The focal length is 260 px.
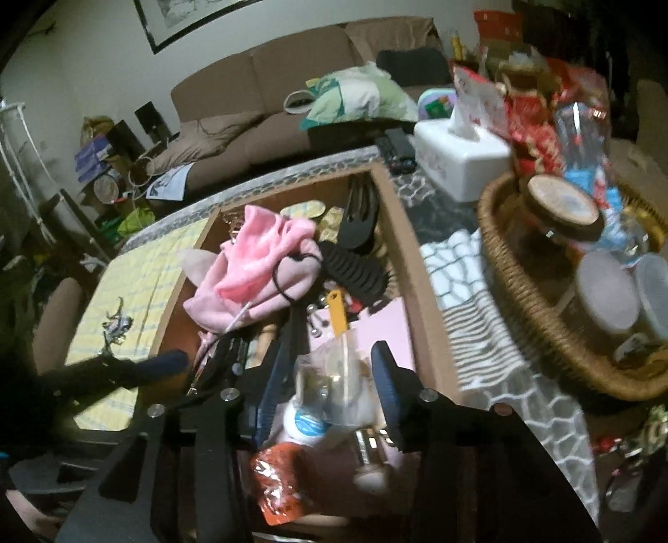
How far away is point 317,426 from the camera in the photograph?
0.15m

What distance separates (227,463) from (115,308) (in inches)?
22.73

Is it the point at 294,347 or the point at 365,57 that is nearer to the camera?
the point at 294,347

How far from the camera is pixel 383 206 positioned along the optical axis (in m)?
0.24

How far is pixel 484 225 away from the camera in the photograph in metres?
0.21

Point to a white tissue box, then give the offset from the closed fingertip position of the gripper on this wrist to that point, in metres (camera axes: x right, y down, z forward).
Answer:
[459,154], offset (0.171, -0.199, 0.150)

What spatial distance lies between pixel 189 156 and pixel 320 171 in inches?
33.56

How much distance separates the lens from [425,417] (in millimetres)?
69

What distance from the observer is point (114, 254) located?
120.6 centimetres

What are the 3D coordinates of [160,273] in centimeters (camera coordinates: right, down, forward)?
(-33.8, -0.8, 44.1)

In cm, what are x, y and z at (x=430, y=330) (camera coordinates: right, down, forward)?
(6.0, 3.0, 14.0)

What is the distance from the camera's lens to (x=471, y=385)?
18.5 cm

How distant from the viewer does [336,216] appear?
29.7cm

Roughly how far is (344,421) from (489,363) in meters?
0.15

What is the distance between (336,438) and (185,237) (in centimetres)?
51.9

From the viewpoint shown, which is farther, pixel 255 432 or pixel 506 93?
pixel 506 93

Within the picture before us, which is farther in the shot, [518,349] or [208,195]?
[208,195]

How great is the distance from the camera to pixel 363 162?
51.1 centimetres
